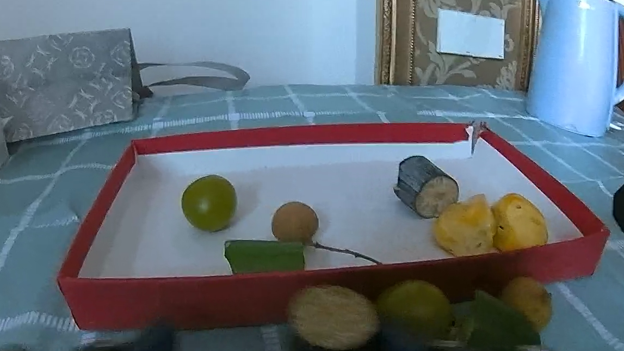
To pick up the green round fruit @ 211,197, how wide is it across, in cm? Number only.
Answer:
3.4
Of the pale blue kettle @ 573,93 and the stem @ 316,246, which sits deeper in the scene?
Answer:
pale blue kettle
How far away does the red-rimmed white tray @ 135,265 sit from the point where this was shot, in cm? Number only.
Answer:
23.1
